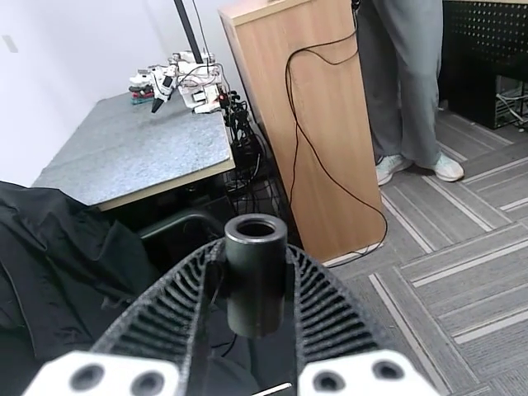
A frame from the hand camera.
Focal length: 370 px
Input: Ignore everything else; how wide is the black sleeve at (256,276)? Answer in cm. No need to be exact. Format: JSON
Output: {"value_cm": 2}
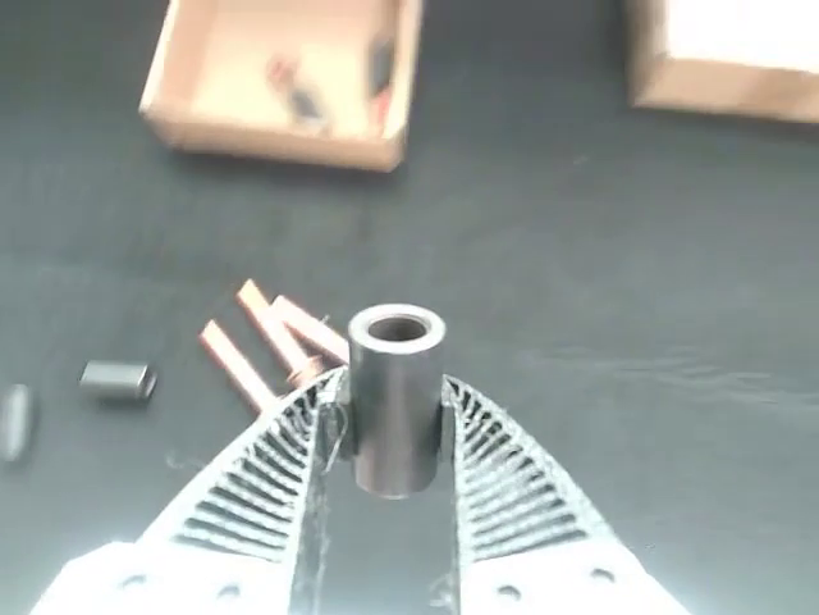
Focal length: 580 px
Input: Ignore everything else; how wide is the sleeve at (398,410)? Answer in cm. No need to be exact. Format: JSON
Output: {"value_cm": 2}
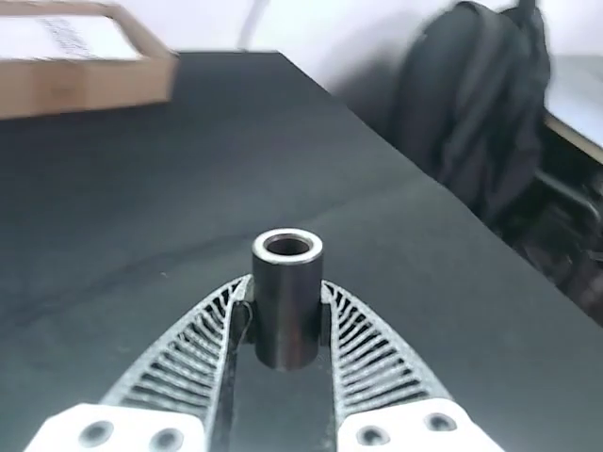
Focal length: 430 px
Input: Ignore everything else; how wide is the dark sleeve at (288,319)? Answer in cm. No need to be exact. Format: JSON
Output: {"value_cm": 2}
